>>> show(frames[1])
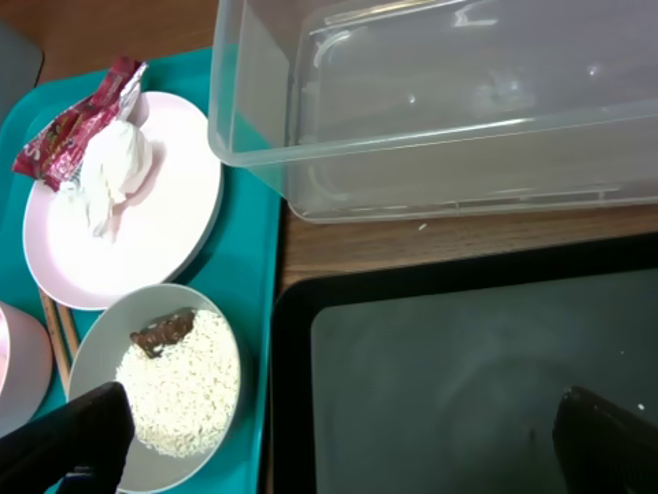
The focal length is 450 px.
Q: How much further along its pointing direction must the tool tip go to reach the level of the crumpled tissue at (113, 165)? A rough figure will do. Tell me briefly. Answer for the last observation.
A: 26 centimeters from the fingertips.
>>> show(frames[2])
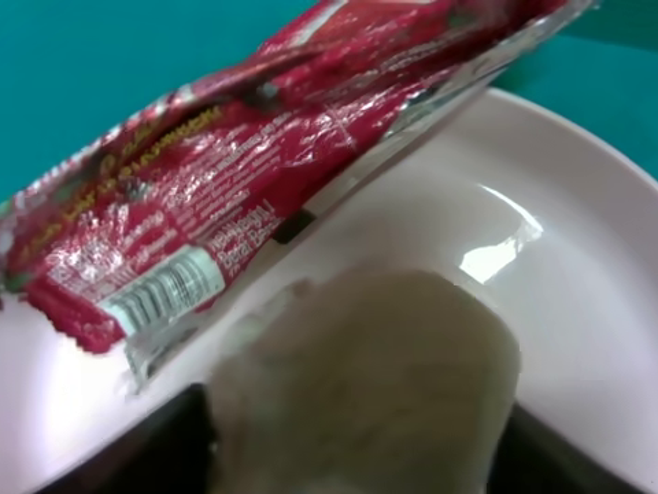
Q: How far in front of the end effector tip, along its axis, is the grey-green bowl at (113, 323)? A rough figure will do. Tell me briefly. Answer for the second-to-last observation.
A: Roughly 17 centimeters ahead of the tips.
